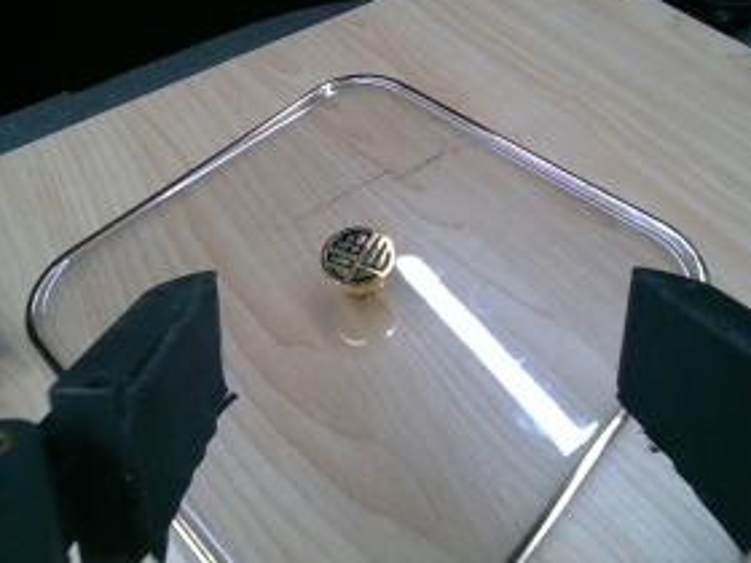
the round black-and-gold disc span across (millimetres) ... 30
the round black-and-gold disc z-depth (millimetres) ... 256
